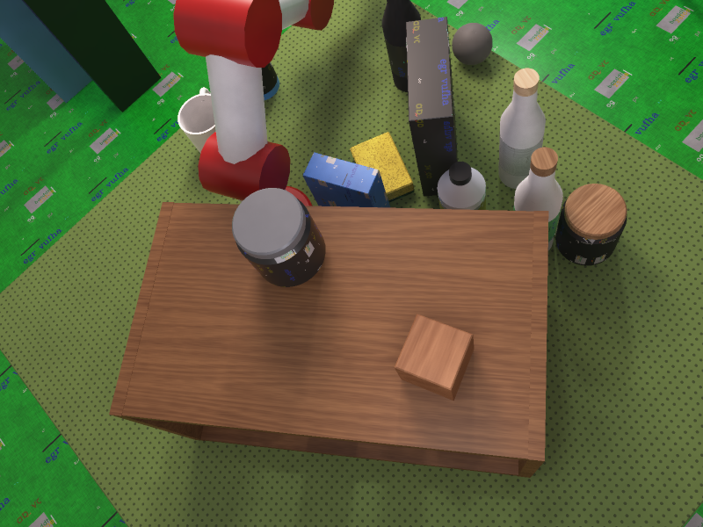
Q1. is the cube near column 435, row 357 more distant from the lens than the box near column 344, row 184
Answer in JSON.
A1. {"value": false}

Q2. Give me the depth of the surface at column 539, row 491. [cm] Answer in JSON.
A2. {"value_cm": 82.8}

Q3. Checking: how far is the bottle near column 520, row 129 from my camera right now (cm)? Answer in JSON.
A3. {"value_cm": 85.3}

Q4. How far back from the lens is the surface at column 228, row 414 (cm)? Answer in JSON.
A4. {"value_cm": 70.1}

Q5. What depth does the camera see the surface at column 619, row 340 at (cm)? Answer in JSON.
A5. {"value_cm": 87.8}

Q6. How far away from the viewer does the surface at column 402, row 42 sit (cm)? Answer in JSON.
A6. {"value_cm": 98.3}

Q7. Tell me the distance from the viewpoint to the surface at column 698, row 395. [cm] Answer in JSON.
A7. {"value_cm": 83.4}

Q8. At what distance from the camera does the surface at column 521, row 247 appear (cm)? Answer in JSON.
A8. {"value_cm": 70.8}

